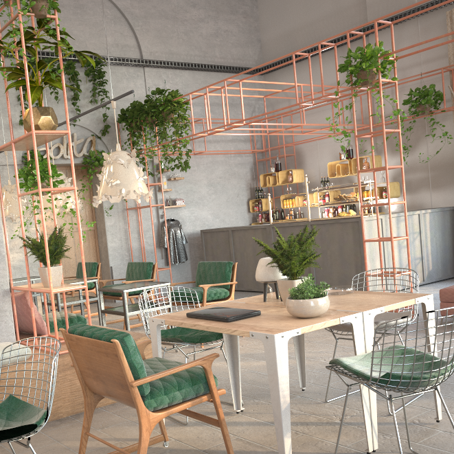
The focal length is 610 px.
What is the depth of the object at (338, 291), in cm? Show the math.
Edges: (327, 291), (352, 290)
Real size ≈ 17.8 cm
Size in the image = √((352 − 327)² + (291 − 290)²) = 25 px
Depth = focal length × real size ÷ size in the image = 610 × 17.8 ÷ 25 = 434.3 cm
